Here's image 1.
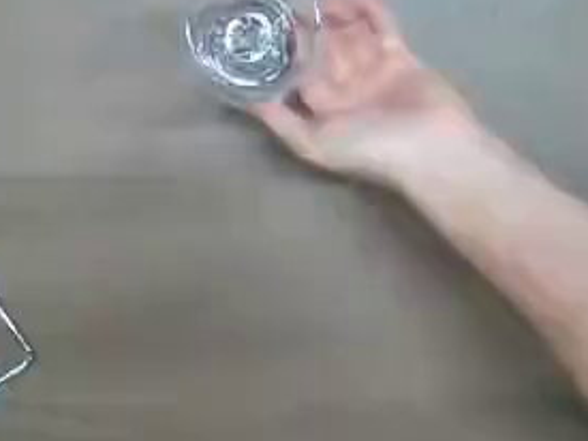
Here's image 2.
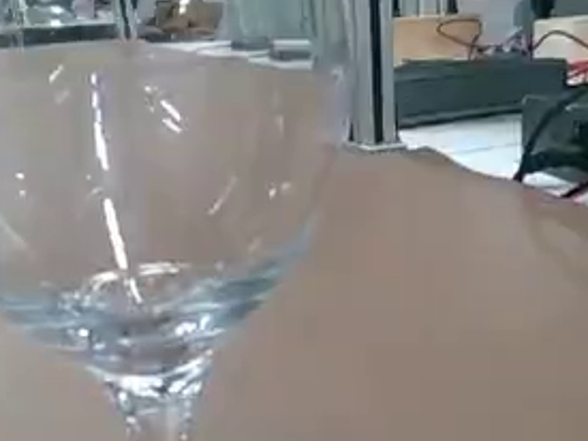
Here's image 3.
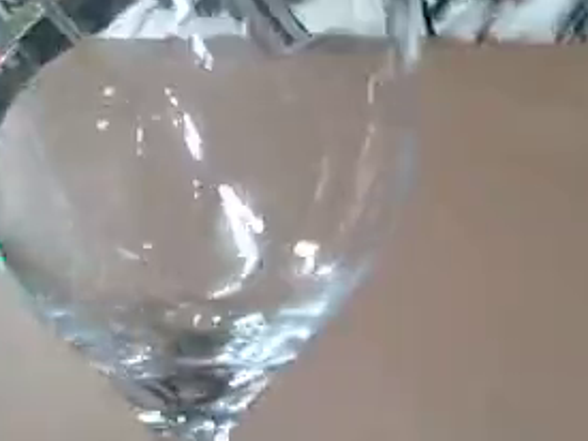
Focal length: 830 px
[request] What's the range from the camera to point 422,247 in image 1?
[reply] Around 61.0 cm.
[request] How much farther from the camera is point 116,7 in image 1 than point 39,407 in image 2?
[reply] 24.0 cm.
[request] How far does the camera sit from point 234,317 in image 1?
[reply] Around 60.9 cm.
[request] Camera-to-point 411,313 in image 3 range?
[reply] Around 40.5 cm.
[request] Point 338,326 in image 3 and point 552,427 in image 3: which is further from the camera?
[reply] Point 338,326 in image 3.
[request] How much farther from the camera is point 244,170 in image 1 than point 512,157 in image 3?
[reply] 14.1 cm.
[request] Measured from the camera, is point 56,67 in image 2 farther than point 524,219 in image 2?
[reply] Nope.
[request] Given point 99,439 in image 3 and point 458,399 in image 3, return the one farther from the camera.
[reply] Point 99,439 in image 3.
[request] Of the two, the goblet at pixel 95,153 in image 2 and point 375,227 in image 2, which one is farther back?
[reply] Point 375,227 in image 2.
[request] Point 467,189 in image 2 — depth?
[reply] Around 63.9 cm.
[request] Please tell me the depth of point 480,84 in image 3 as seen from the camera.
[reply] Around 53.5 cm.
